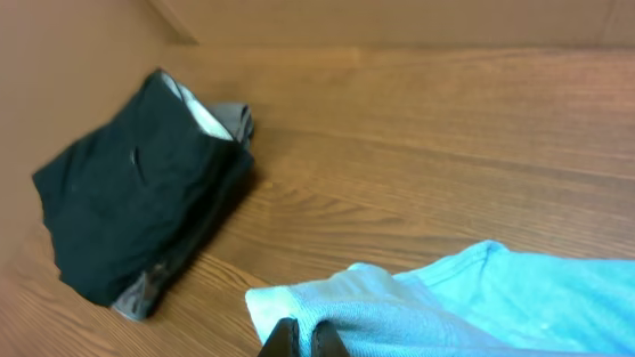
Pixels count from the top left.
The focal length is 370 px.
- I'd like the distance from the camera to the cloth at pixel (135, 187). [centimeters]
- 45.5 cm.
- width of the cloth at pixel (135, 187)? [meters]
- 0.266 m.
